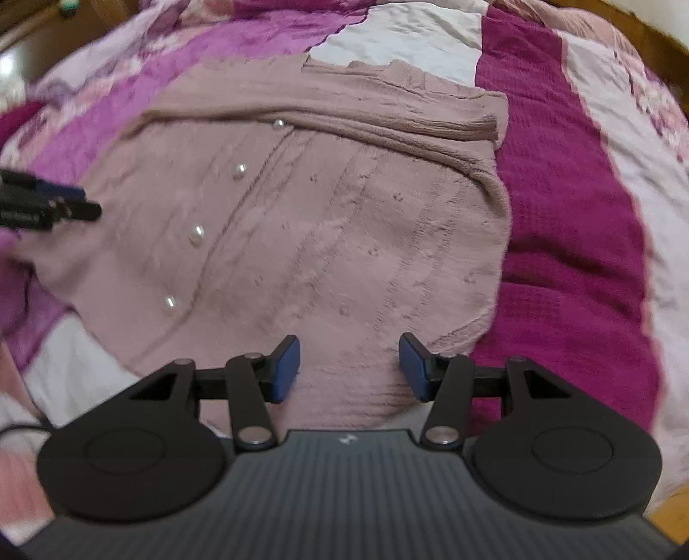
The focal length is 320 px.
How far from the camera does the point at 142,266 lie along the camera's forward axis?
22.8 centimetres

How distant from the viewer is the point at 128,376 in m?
0.17

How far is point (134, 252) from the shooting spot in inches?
9.21

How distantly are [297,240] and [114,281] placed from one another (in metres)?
0.17

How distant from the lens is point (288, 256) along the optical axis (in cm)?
22.1

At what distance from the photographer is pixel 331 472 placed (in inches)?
1.84

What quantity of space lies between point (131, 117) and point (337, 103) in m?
0.32

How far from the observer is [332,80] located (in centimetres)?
33.8

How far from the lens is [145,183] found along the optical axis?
270 millimetres

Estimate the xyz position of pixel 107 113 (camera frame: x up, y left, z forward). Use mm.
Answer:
(258, 411, 381)

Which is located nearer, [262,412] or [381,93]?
[262,412]

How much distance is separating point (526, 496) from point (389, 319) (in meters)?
0.16

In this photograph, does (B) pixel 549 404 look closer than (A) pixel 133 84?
Yes

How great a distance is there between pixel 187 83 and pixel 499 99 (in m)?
0.41

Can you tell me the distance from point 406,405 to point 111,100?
0.67 meters

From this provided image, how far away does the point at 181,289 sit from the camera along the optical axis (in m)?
0.22

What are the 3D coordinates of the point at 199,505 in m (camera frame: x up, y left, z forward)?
(-0.038, 0.024, 0.035)

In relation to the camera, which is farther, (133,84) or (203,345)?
(133,84)

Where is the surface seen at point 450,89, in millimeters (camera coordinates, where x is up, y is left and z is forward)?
(225, -128, 350)

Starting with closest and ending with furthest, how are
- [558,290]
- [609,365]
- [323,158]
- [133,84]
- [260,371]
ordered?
[260,371], [609,365], [558,290], [323,158], [133,84]

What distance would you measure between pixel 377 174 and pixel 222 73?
1.088 feet

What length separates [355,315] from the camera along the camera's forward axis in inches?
7.82

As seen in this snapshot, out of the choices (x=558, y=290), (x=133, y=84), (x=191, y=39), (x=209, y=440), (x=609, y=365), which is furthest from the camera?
(x=191, y=39)
